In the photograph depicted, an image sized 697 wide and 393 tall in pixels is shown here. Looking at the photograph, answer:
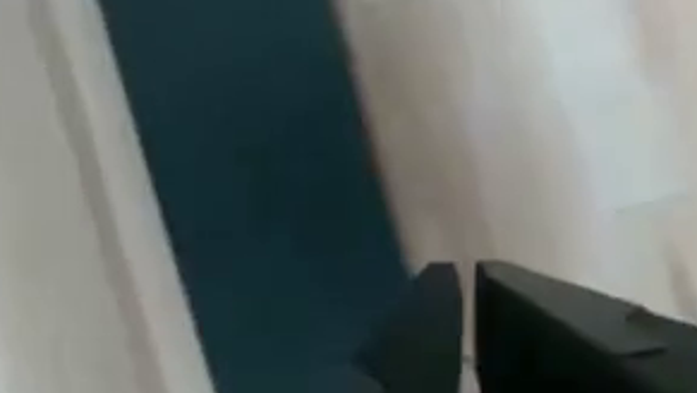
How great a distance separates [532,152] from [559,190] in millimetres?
13

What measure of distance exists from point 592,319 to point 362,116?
14.0 cm

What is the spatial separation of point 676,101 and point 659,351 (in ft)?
0.535

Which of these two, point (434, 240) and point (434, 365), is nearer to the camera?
point (434, 365)

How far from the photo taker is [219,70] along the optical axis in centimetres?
21.5

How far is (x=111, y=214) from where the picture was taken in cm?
22.2

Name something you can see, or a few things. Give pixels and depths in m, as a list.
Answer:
- strip [195, 34]: 0.214 m

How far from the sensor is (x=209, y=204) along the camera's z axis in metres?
0.221

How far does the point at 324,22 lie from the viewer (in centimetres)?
21.3

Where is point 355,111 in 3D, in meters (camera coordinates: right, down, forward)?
(0.002, -0.024, 0.216)

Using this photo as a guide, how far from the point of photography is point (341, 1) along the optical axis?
0.212m

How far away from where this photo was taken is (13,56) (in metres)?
0.217

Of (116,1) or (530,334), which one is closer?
(530,334)

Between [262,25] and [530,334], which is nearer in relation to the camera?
[530,334]

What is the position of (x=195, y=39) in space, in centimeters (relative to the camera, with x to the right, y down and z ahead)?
(-4.2, -4.3, 21.4)

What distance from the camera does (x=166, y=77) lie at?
8.51 inches

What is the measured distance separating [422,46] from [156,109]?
0.076 m

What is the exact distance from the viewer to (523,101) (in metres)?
0.215
